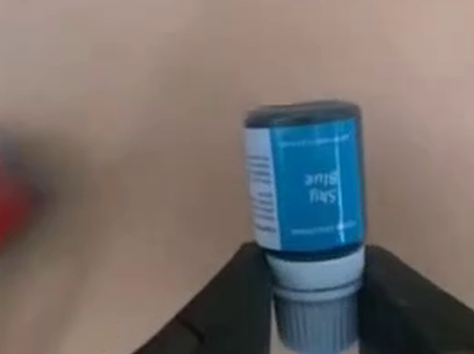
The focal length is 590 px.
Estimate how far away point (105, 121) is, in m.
0.120
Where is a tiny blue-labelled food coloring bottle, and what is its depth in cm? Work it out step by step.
Pixel: (304, 136)
Opposite edges: (260, 246), (363, 241)
Span in the image = sqrt((363 - 260)^2 + (246 - 241)^2) = 103 px
True span: about 1.7 cm
Depth = focal length * true span / span in the image = 590 * 1.7 / 103 = 9.7 cm
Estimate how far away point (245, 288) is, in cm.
8.7
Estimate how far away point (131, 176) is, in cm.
12.1
